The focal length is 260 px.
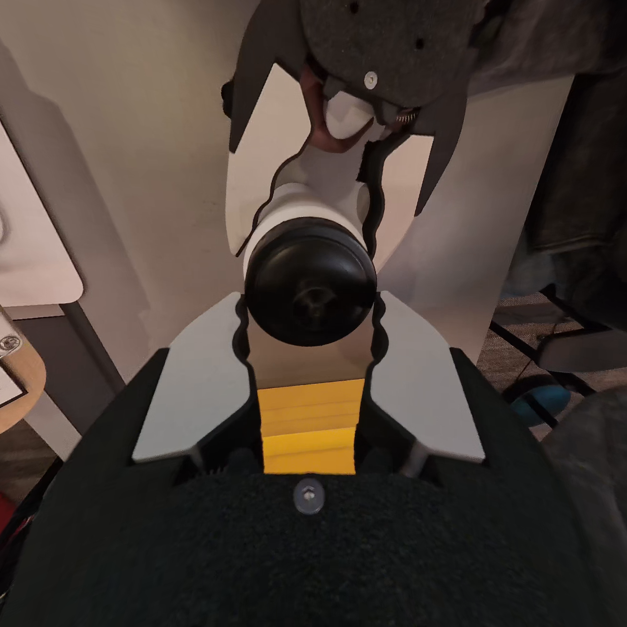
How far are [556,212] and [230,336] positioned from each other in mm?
477

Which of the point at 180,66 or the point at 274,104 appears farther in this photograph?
the point at 180,66

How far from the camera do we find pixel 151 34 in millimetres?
223

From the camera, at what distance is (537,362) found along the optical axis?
0.440 metres

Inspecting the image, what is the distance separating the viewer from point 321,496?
0.050 m

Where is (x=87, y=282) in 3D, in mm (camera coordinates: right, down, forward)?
(-280, -38, 325)

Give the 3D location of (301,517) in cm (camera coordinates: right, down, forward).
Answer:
(-0.2, 3.6, 4.6)

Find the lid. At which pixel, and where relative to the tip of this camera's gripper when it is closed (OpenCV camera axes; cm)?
(310,291), offset (0.0, 0.0, -2.5)

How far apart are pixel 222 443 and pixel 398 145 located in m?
0.150

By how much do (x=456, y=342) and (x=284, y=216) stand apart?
1.294 ft

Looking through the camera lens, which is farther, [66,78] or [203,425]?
[66,78]

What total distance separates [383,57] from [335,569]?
6.55 inches

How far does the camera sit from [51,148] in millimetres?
256

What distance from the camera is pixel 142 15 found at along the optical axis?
218 mm

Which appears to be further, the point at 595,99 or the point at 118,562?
the point at 595,99

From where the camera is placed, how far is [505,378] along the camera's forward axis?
1.514 m

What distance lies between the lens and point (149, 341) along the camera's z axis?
1.233 feet

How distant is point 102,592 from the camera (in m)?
0.039
